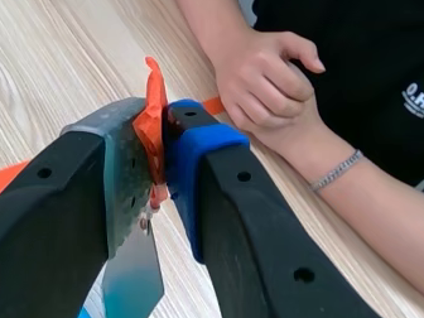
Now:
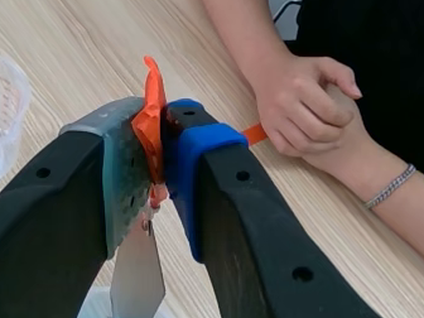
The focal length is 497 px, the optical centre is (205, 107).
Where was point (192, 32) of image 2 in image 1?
[152, 0]
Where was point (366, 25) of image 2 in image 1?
[327, 12]
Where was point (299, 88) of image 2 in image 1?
[262, 62]
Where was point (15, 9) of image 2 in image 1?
out of view
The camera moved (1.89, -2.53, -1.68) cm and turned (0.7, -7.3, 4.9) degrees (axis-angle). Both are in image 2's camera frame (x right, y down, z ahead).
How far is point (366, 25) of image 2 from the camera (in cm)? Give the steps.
Match in image 1: (327, 12)
Lens distortion: small
Without the rotation = (327, 12) rotated by (-0.7, 7.3, -4.9) degrees = (387, 1)
Disparity in y = 1 − 25 = -24 px
Pixels from centre = 1 − 107 = -106 px
Depth = (focal length × move down − pixels from centre × move ahead) / disparity = (497 × (-2.53) − (-106) × (-1.68)) / (-24) = (-1257.41 − 178.08) / (-24) = -1435.49 / (-24) = 59.8 cm
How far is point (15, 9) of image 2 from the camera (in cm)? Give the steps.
Match in image 1: out of view, so can't triangulate
Depth by eye ≈ 56.5 cm
